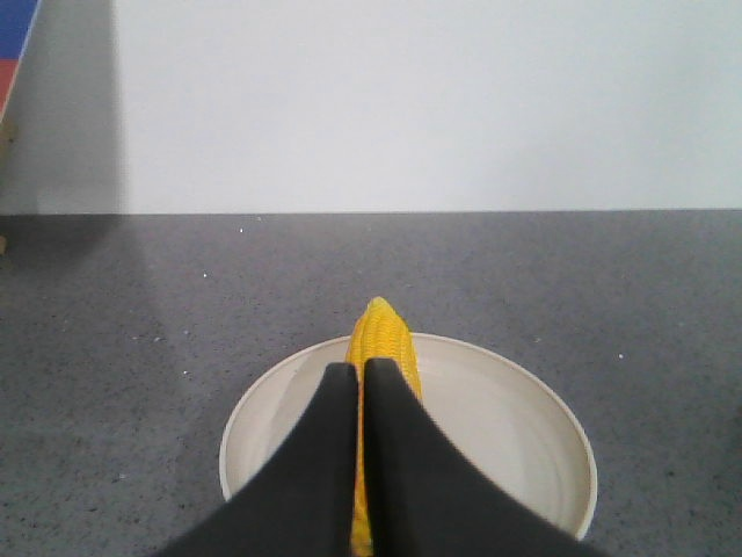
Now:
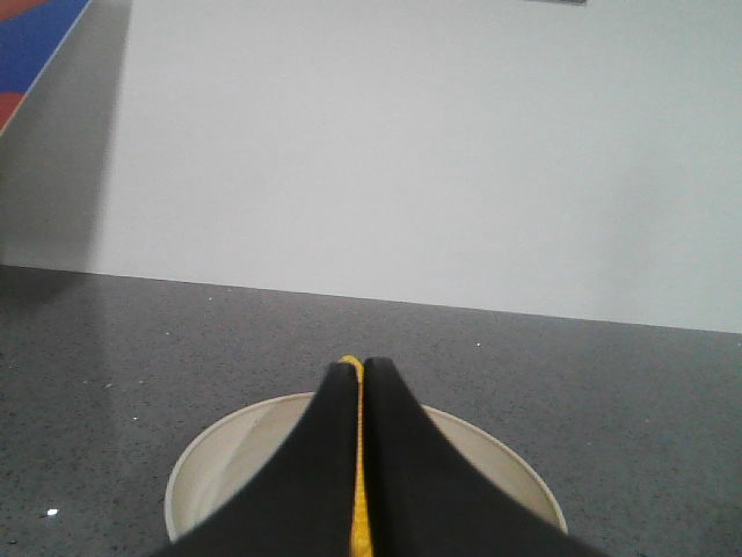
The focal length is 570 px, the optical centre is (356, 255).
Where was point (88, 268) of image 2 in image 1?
[119, 209]
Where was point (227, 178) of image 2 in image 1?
[240, 104]
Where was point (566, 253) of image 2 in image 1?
[601, 144]
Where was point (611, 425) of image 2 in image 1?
[644, 333]
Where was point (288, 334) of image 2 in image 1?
[319, 265]
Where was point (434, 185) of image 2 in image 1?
[456, 87]
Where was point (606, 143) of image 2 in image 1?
[645, 19]
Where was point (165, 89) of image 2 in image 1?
[161, 17]
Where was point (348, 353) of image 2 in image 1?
[379, 279]
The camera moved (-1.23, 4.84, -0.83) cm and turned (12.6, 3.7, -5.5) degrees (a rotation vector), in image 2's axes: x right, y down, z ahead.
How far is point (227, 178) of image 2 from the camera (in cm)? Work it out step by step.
In image 1: (240, 104)
Lens distortion: small
With the camera's turn undone = (240, 104) rotated by (-12.6, -3.7, 5.5) degrees = (215, 220)
Parallax in y = 220 − 178 = 42 px
Pixels from centre = 220 − 255 = -35 px
Depth = (focal length × move down − pixels from centre × move ahead) ÷ parallax = (570 × 4.84 − (-35) × (-0.83)) ÷ 42 = (2758.8 − 29.05) ÷ 42 = 2729.75 ÷ 42 = 65.0 cm
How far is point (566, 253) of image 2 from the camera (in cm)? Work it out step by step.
In image 1: (601, 144)
Lens distortion: small
With the camera's turn undone = (601, 144) rotated by (-12.6, -3.7, 5.5) degrees = (559, 293)
Parallax in y = 293 − 253 = 40 px
Pixels from centre = 293 − 255 = 38 px
Depth = (focal length × move down − pixels from centre × move ahead) ÷ parallax = (570 × 4.84 − 38 × (-0.83)) ÷ 40 = (2758.8 − (-31.54)) ÷ 40 = 2790.34 ÷ 40 = 69.8 cm
